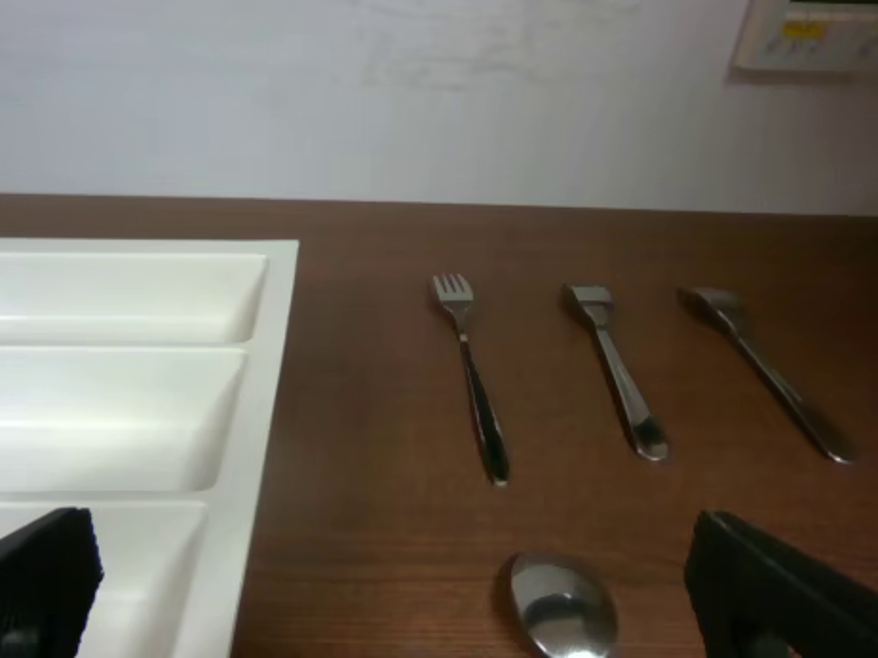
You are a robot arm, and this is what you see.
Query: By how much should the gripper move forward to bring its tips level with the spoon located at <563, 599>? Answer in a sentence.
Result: The forward offset of the spoon located at <563, 599> from the gripper's fingertips along the approach axis is 0.118m.
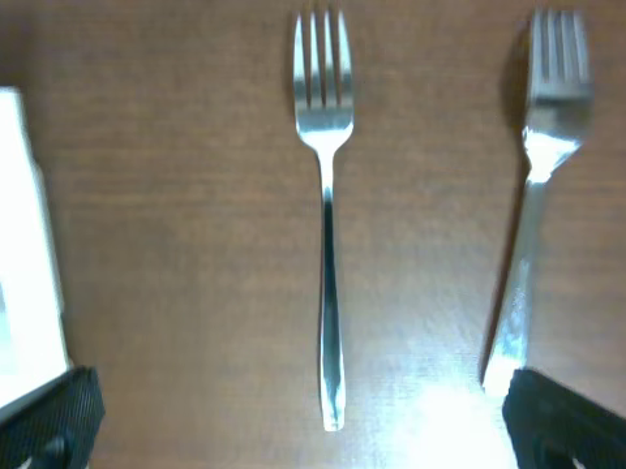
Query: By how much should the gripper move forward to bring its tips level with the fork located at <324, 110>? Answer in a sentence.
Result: The forward offset of the fork located at <324, 110> from the gripper's fingertips along the approach axis is 0.126m.
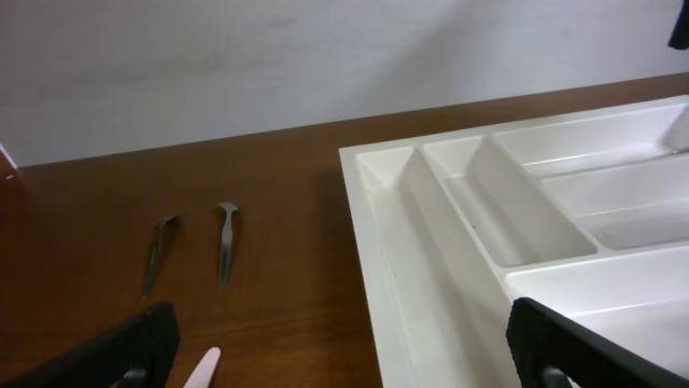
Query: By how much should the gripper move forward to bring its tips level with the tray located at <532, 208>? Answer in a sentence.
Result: The forward offset of the tray located at <532, 208> from the gripper's fingertips along the approach axis is 0.225m.
